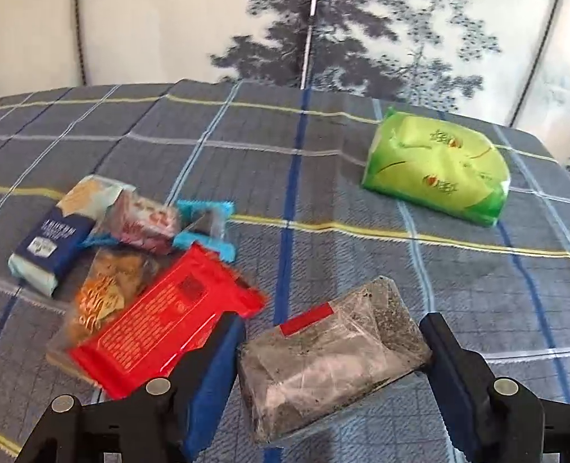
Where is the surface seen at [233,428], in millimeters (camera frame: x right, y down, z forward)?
(-31, 106, 165)

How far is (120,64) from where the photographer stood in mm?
615

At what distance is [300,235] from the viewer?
0.886ft

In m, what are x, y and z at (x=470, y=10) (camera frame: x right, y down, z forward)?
(0.335, -0.424, 0.486)

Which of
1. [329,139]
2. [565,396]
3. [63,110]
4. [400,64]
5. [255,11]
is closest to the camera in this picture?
[565,396]

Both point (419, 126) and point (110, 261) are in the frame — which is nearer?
point (110, 261)

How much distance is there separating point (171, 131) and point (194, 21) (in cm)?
32.4

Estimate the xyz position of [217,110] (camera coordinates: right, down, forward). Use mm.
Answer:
(-91, -154, 424)

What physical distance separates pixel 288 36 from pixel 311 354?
0.599 m

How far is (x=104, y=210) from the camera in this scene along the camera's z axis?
0.260m

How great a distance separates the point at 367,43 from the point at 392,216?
16.95 inches

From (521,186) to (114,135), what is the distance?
1.654 ft

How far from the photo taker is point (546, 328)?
0.689 ft

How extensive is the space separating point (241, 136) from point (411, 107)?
274 millimetres

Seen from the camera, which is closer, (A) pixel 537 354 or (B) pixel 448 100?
(A) pixel 537 354

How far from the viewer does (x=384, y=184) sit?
303mm

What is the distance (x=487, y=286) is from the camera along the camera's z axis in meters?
0.240

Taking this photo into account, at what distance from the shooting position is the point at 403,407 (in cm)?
17.5

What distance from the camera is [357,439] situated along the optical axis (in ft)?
0.529

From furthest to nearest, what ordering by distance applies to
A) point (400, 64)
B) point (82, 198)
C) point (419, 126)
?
1. point (400, 64)
2. point (419, 126)
3. point (82, 198)

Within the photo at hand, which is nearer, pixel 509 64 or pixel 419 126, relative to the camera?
pixel 419 126

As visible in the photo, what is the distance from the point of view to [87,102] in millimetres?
448

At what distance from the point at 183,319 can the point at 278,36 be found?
548 millimetres
